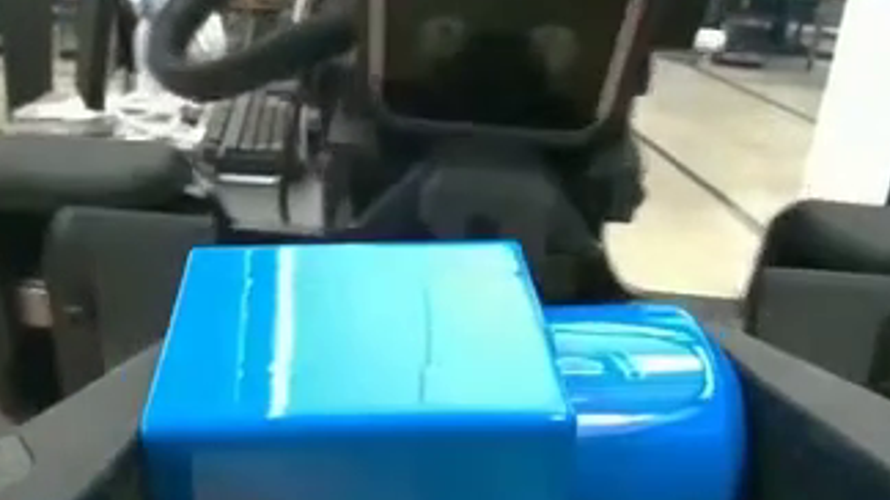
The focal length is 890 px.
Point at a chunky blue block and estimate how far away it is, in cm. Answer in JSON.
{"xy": [358, 427], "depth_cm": 7.6}
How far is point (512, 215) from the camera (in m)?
0.165
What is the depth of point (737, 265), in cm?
353.3
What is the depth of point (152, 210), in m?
0.154
